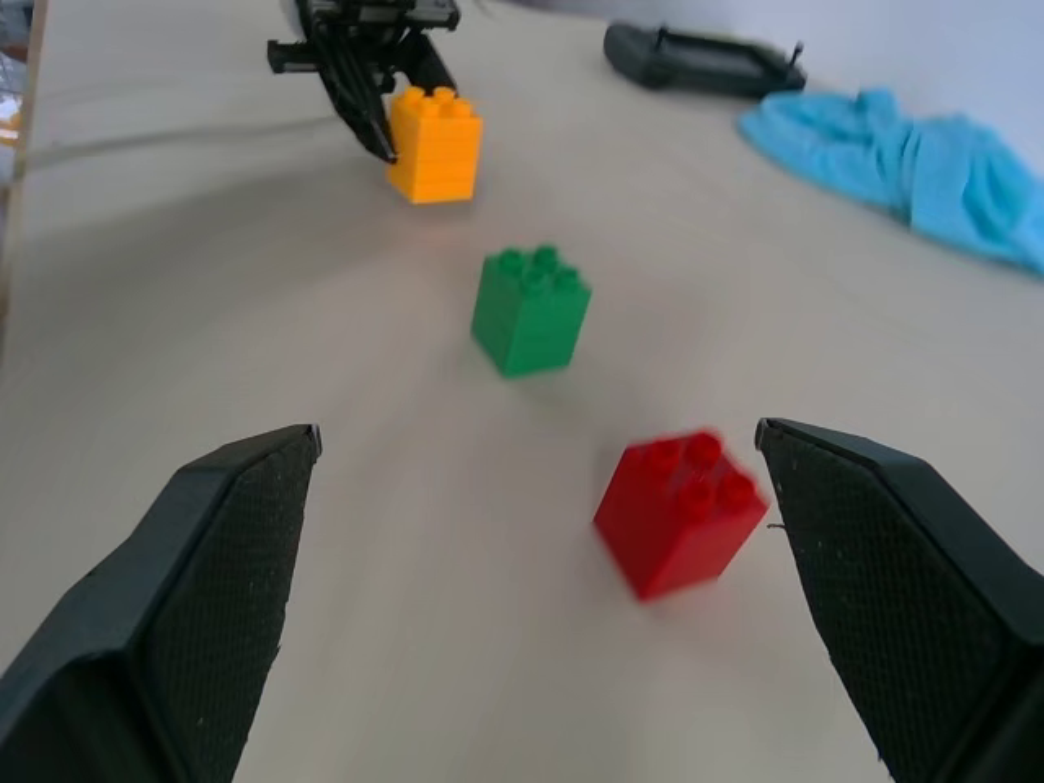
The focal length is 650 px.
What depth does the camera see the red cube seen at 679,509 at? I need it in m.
0.178

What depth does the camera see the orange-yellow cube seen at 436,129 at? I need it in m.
0.312

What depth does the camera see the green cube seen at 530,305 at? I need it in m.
0.241

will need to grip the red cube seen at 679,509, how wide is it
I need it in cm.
4.8

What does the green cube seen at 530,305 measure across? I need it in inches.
1.7

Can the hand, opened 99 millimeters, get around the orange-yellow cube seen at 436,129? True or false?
True.

